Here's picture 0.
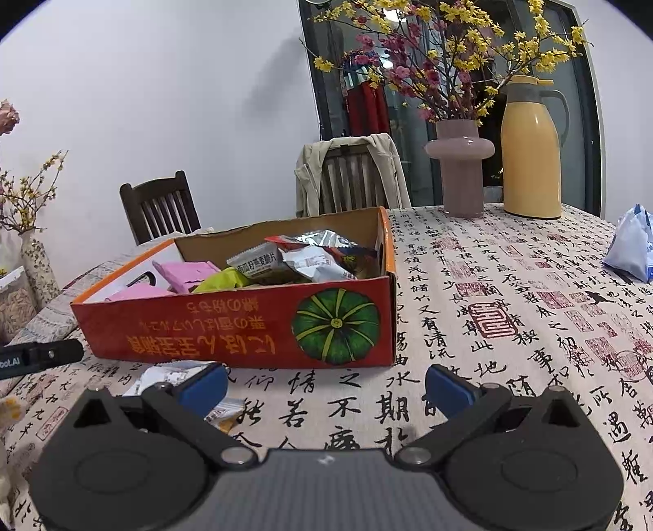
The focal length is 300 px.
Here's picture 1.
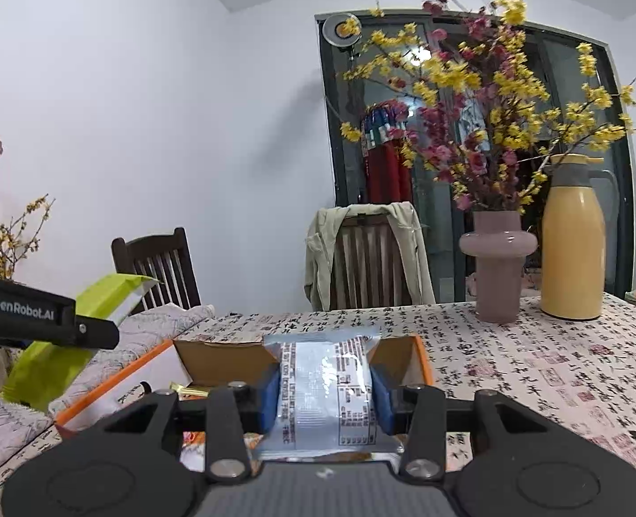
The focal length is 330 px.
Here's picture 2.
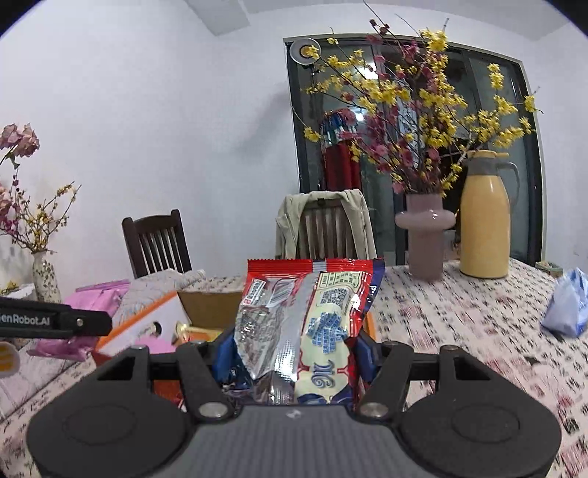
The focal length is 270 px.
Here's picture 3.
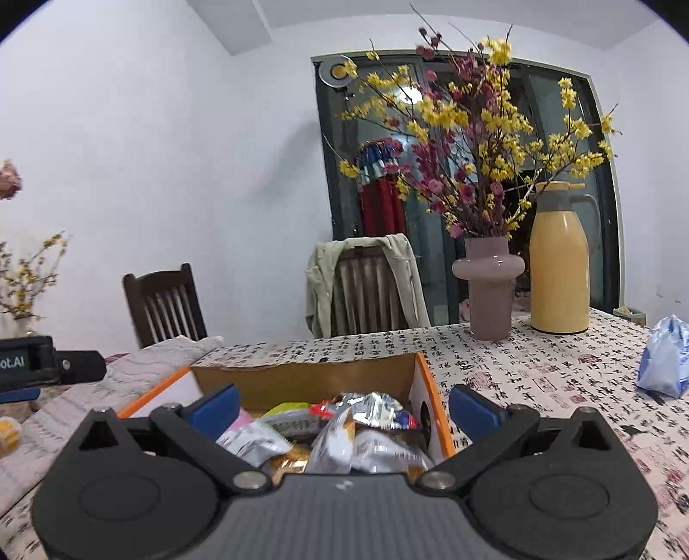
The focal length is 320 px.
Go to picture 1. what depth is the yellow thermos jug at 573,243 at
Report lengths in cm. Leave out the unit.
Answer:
46.6
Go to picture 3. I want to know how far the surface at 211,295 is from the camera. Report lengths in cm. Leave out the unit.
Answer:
147.6
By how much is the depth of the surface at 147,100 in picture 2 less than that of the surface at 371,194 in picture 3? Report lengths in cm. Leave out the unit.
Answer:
47.5
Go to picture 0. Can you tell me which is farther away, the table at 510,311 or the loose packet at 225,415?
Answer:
table
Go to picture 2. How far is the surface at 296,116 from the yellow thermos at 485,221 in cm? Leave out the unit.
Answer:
180.4
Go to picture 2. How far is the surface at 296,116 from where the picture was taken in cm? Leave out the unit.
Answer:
191.3
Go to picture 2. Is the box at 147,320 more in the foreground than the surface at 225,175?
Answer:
Yes.
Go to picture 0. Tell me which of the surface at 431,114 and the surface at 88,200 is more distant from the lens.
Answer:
surface at 88,200
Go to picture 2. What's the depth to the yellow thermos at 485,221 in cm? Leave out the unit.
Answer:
52.0
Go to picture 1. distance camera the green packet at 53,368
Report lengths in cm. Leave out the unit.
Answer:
13.8
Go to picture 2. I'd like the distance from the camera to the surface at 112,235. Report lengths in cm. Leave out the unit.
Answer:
86.9
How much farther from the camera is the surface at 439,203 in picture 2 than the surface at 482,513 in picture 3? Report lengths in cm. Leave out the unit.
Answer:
51.2
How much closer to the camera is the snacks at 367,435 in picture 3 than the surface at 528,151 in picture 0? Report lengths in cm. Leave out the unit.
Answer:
22.9
